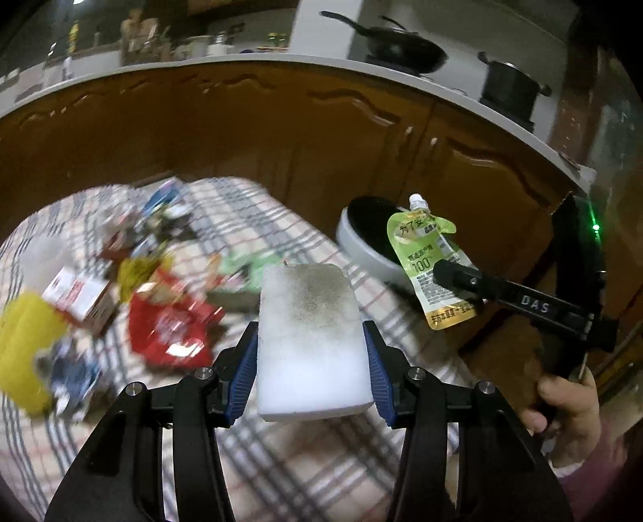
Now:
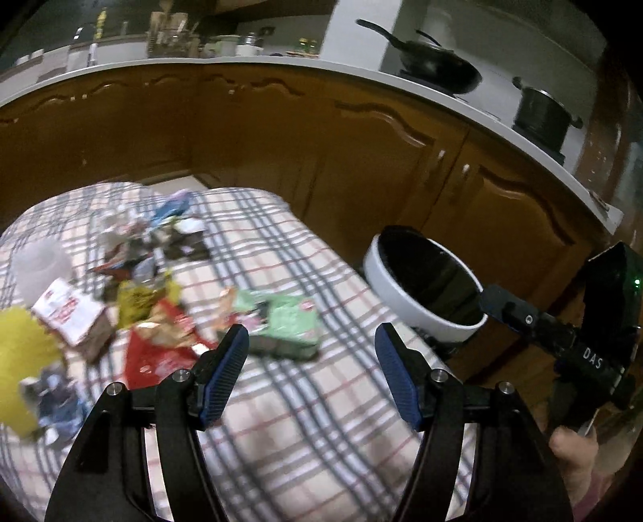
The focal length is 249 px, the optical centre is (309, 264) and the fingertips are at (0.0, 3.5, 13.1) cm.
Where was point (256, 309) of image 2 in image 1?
[239, 270]
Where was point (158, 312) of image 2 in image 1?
[155, 278]
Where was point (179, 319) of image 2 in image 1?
[173, 286]
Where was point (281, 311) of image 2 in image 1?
[261, 272]
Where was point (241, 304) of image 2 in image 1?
[226, 268]
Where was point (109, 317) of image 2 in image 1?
[112, 295]
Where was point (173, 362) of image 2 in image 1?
[169, 317]
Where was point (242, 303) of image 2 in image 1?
[226, 267]
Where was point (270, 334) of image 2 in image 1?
[252, 291]
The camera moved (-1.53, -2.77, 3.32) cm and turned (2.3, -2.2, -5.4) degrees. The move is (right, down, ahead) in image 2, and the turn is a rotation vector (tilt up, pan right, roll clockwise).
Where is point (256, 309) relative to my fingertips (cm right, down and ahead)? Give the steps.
Match in image 1: (239, 270)
Lens distortion: small
With the camera's turn undone = (239, 270) rotated by (-2.3, 2.2, 5.4) degrees = (248, 274)
Shift in y = 274 - 309 = -35 px
Pixels from centre = 274 - 264 = 10 px
Depth = (focal length × move down - pixels from centre × move ahead) / shift = (249 × (-2.77) - 10 × 3.32) / (-35) = (-689.73 - 33.2) / (-35) = -722.93 / (-35) = 20.7 cm
Right of the camera = (x - centre x) × depth / focal length = (256 - 309) × 20.7 / 249 = -4.4 cm
Down from the camera = (y - centre y) × depth / focal length = (309 - 264) × 20.7 / 249 = 3.7 cm
From the fingertips = (right, down, depth) - fingertips = (-4.4, 3.7, 20.7) - (0.0, 3.5, 13.1) = (-4.4, 0.2, 7.6) cm
Would closing now pinch that exact spot? no
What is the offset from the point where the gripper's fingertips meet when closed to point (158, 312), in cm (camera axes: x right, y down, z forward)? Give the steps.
Match in image 1: (155, 278)
Lens distortion: too large to triangulate
Estimated depth ≈ 15.3 cm
Right of the camera ≈ -10.8 cm
Down from the camera ≈ 3.4 cm
From the fingertips = (right, down, depth) - fingertips = (-10.8, 3.4, 15.3) - (0.0, 3.5, 13.1) = (-10.8, -0.1, 2.2) cm
Would closing now pinch that exact spot? no
